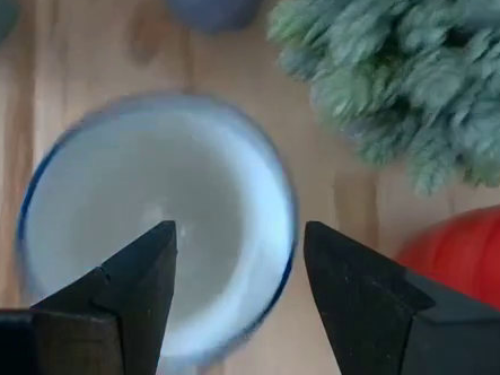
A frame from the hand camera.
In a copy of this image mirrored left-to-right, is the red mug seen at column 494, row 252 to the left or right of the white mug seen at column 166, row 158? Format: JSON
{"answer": "left"}
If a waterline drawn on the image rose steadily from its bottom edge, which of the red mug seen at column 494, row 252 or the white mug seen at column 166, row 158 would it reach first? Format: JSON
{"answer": "the red mug"}
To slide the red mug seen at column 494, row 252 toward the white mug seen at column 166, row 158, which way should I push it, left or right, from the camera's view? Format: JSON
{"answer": "left"}
